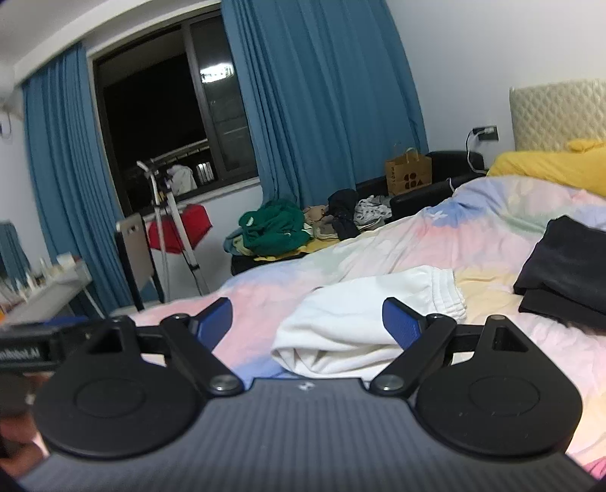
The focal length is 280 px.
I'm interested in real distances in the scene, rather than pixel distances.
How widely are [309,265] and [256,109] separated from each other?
127.5 cm

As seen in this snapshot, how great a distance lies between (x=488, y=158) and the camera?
144.4 centimetres

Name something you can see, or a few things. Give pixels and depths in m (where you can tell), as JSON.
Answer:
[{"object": "pastel duvet", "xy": [492, 227], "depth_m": 0.756}, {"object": "folded dark garment", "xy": [568, 265]}]

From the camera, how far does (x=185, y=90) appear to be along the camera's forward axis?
1849 millimetres

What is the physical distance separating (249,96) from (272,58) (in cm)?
32.3

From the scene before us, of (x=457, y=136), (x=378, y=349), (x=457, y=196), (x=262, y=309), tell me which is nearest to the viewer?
(x=378, y=349)

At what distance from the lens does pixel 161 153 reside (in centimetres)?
201.3

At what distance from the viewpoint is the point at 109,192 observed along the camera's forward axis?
67.43 inches

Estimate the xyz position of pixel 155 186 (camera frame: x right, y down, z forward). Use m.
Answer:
(-0.814, -0.270, 1.316)

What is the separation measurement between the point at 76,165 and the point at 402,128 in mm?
2526

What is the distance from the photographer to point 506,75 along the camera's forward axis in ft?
3.504

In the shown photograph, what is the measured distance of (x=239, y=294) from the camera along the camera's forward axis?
77.1 cm

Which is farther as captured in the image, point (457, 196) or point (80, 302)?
point (80, 302)

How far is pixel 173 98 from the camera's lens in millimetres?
1859

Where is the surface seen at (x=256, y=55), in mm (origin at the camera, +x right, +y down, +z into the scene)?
(-352, -1222, 1592)

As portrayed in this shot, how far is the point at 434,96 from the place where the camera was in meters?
1.685

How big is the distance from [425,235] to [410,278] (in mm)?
427

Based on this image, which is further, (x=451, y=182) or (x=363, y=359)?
(x=451, y=182)
